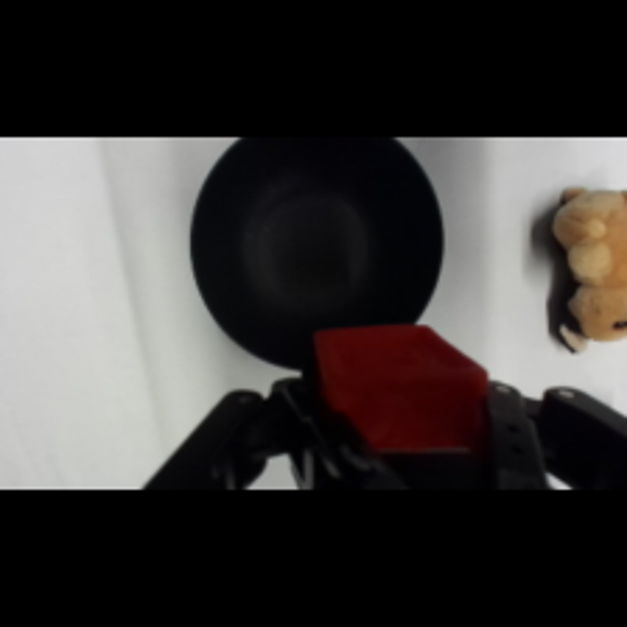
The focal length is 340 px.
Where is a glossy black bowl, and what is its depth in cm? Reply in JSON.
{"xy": [295, 239], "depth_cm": 28.0}
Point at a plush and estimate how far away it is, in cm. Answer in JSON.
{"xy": [592, 228], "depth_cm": 25.1}
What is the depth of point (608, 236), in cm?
24.9
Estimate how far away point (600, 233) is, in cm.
24.9
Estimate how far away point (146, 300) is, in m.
0.291
